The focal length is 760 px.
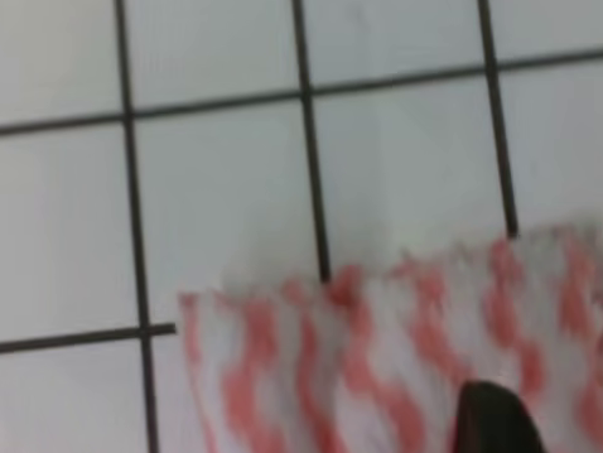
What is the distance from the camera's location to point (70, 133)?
16.6 centimetres

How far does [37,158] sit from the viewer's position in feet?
0.544

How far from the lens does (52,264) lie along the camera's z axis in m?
0.163

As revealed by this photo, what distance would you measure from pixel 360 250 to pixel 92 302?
0.191ft

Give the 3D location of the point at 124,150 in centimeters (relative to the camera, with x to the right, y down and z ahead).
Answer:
(-3.9, -1.7, 16.7)

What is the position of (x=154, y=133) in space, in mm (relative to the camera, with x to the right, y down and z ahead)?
(-32, -20, 167)

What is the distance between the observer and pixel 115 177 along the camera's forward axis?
0.544 ft

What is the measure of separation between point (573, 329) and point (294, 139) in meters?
0.070

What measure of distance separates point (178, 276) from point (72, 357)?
0.028m

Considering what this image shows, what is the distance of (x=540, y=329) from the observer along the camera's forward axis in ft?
0.528

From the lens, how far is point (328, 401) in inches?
6.38

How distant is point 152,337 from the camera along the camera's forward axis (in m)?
0.163

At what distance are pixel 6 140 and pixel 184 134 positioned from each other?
3.9 centimetres

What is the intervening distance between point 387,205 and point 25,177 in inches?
3.09

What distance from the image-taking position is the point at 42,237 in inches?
6.45

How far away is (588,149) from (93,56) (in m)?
0.107

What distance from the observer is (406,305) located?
16.2 cm

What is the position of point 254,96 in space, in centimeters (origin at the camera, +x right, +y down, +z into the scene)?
(-1.0, -2.8, 16.7)
